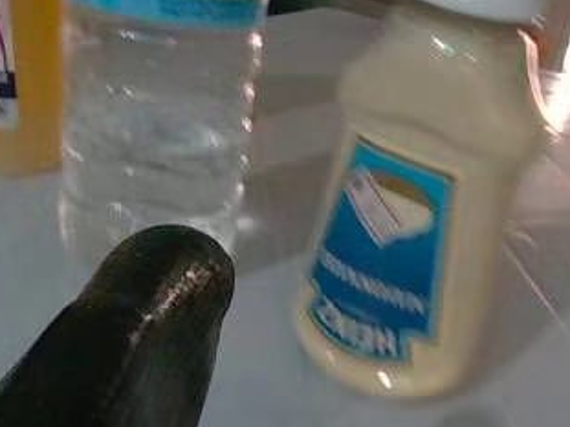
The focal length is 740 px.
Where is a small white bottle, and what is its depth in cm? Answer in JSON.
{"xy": [444, 121], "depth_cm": 18.0}
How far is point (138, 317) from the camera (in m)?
0.074
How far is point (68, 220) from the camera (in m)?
0.251
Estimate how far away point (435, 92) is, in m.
0.180
